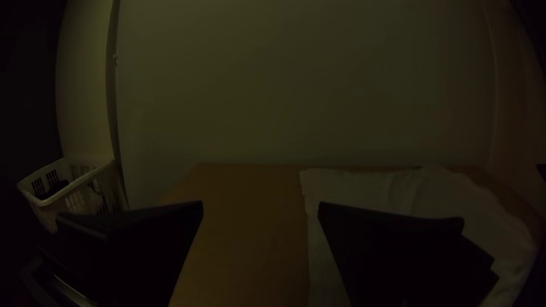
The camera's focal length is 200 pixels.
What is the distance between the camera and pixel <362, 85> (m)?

0.503 m

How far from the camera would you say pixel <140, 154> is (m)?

0.627 m

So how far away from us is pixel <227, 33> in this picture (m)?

0.485 m

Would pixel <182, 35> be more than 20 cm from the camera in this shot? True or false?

true

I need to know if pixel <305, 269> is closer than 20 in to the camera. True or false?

true

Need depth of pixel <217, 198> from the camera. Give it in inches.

14.8 in

